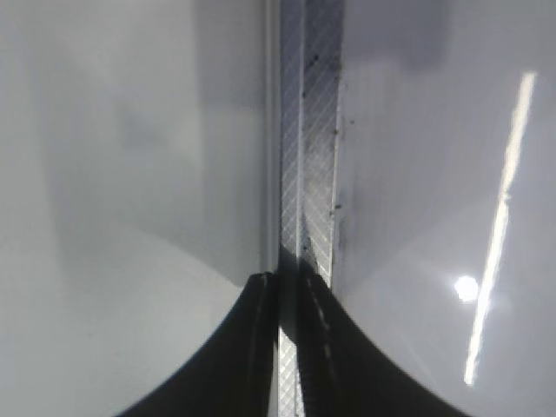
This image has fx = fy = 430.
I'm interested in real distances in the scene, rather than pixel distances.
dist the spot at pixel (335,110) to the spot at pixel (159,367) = 90 millimetres
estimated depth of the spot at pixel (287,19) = 99 millimetres
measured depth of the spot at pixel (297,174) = 112 millimetres
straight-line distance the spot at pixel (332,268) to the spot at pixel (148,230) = 53 millimetres
